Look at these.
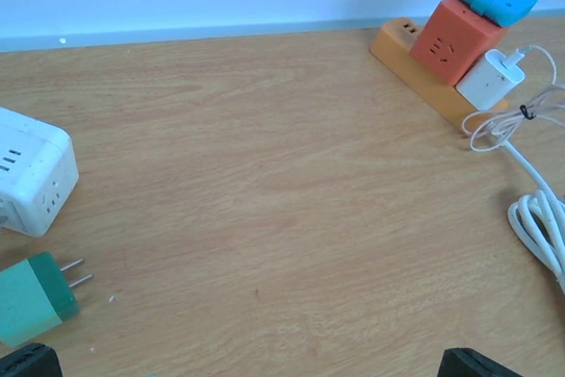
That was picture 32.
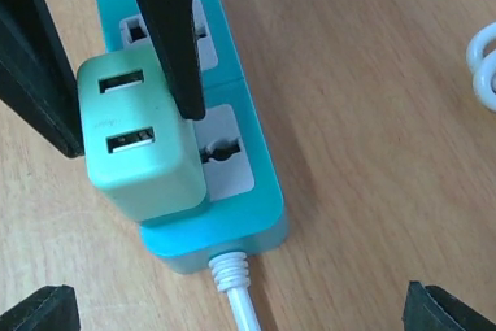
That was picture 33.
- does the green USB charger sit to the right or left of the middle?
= left
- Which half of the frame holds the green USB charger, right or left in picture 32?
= left
